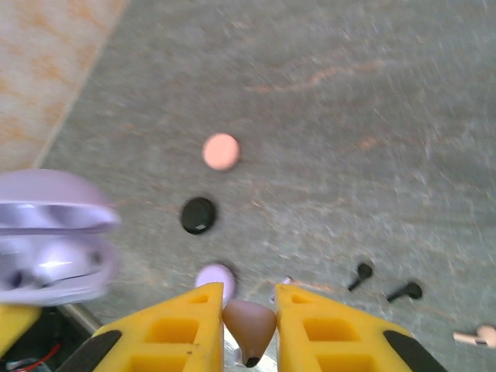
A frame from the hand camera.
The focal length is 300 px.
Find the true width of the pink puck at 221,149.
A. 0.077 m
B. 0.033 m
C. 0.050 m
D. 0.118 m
C.
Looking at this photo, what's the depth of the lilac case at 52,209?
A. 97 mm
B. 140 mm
A.
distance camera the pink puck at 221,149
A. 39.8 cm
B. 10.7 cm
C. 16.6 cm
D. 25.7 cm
A.
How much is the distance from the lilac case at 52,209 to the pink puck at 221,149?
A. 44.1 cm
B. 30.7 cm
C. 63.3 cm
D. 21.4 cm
B.
